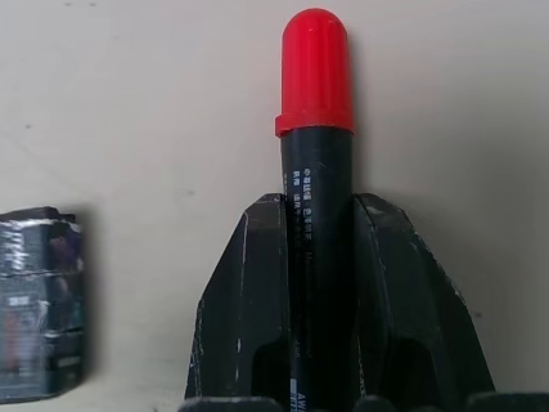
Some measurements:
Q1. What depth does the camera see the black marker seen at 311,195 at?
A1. 11.5 centimetres.

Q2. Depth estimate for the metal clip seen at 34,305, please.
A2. 11.5 centimetres.

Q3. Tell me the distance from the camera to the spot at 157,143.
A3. 13.4 centimetres.

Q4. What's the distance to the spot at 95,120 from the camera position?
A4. 13.5 centimetres.

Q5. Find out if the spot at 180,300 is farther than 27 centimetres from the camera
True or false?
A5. False.

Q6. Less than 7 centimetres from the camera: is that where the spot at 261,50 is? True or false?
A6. False.

